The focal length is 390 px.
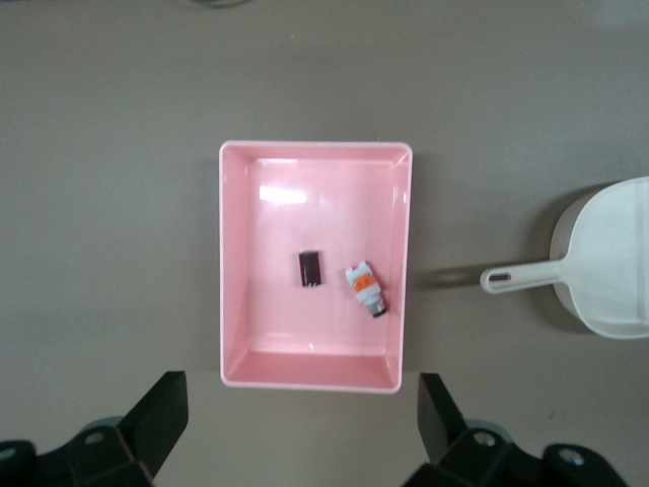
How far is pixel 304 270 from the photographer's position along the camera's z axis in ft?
1.936

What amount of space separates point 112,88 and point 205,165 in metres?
0.184

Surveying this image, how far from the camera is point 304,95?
23.01 inches

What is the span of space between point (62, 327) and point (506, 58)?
2.636 feet

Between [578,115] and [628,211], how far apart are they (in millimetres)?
161

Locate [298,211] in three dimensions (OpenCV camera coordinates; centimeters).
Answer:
(-4.4, -5.5, 60.1)

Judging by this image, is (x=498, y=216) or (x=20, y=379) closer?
(x=498, y=216)

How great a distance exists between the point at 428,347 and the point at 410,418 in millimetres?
120

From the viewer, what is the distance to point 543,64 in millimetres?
568

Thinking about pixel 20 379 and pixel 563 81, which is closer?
pixel 563 81

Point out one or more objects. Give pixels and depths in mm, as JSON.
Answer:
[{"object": "dark block", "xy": [312, 270], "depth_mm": 592}, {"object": "white-grey component", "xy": [366, 288], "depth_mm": 581}, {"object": "bin", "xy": [315, 148], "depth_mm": 503}, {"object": "beige dustpan", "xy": [608, 259], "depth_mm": 584}]

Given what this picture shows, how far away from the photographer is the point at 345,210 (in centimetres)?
59.8

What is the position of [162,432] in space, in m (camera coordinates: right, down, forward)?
(-0.055, 0.061, 0.129)

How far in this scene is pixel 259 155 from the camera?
22.05 inches

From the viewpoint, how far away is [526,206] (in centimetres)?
58.7

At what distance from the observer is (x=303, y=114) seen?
58.7 centimetres

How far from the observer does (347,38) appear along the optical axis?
1.886 ft
